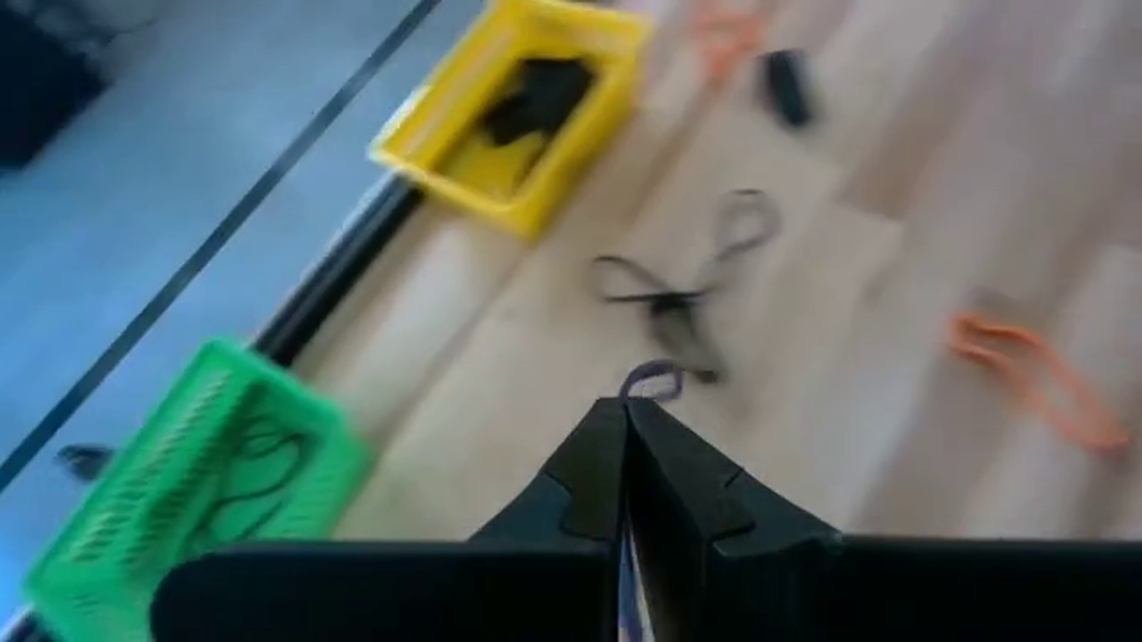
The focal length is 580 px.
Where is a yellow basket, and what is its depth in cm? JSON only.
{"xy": [477, 177], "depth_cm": 39.4}
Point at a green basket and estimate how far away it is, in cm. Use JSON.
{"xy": [243, 464], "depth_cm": 34.5}
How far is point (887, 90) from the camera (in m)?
0.353
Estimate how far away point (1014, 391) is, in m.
0.268
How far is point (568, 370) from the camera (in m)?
0.325
